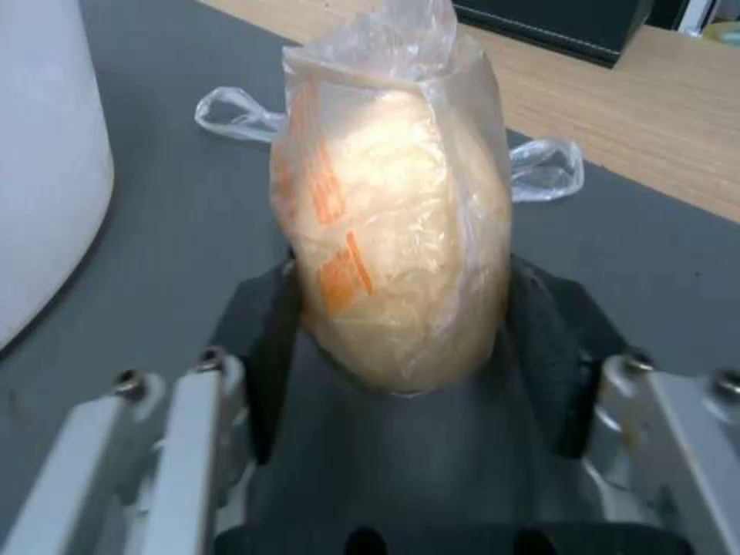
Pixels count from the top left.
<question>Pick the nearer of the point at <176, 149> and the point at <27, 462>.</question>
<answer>The point at <27, 462>.</answer>
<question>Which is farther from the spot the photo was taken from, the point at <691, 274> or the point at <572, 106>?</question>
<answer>The point at <572, 106>.</answer>
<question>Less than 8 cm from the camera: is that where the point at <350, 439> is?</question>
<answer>No.</answer>
